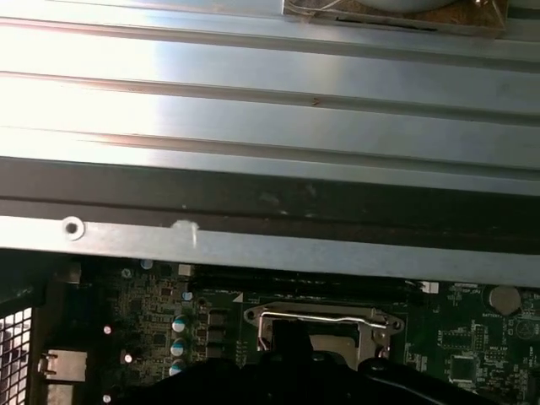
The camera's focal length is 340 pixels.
depth to the surface at (299,286):
0.214m.
depth at the surface at (413,59):
0.245m.
the surface at (525,143) z distance from camera:
0.242m.
